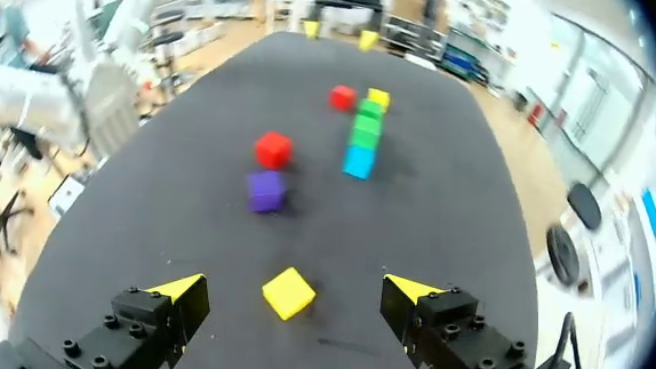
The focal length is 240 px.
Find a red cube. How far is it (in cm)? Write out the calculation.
Pixel: (274, 145)
Endpoints: (265, 165), (280, 135)
Span in pixels = √((280 - 265)² + (165 - 135)²) = 34 px
True span ≈ 4.1 cm
Depth = focal length × true span / span in pixels = 240 × 4.1 / 34 = 28.9 cm
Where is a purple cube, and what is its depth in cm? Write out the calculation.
Pixel: (266, 191)
Endpoints: (266, 171), (268, 211)
Span in pixels = √((268 - 266)² + (211 - 171)²) = 40 px
True span ≈ 4.1 cm
Depth = focal length × true span / span in pixels = 240 × 4.1 / 40 = 24.6 cm
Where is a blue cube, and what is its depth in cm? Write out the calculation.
Pixel: (360, 159)
Endpoints: (355, 176), (363, 147)
Span in pixels = √((363 - 355)² + (176 - 147)²) = 30 px
True span ≈ 3.7 cm
Depth = focal length × true span / span in pixels = 240 × 3.7 / 30 = 29.6 cm
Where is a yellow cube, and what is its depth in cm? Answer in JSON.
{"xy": [287, 293], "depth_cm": 17.6}
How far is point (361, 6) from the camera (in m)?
0.32
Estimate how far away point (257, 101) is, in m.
0.39
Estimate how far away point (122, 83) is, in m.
0.45
